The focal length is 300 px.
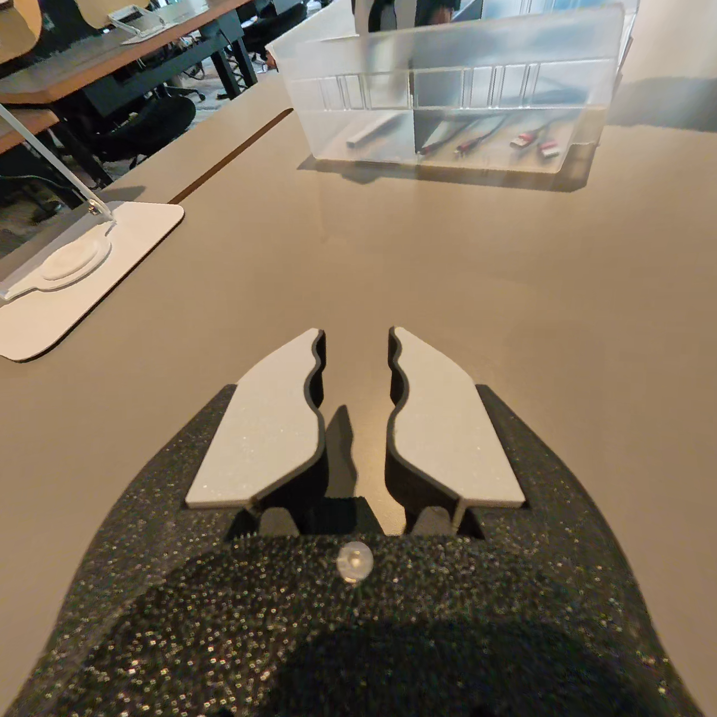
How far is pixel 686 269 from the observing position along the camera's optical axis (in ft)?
0.624

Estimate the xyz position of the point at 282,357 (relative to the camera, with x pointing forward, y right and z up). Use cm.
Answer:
(10.5, -2.7, 0.0)

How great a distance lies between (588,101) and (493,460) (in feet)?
0.941

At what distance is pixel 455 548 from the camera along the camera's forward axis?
50 millimetres

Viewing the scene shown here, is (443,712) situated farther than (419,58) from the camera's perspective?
No

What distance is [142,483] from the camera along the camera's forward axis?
65 mm

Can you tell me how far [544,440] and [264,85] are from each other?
74.4 centimetres

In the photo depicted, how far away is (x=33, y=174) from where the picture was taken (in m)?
1.110

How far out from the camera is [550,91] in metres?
0.220

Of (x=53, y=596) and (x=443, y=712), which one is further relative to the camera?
(x=53, y=596)

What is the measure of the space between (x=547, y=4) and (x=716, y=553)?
1.590ft

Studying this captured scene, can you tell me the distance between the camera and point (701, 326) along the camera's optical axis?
0.556ft

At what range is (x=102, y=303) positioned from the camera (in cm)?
29.1

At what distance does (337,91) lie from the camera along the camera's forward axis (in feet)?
0.939

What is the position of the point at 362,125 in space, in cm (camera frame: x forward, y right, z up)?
(30.4, 0.4, 23.5)

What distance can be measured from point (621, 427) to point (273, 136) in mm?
515

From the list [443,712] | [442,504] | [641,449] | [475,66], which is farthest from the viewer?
[475,66]

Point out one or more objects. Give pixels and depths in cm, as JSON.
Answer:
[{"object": "table", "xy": [504, 271], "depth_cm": 21.7}]
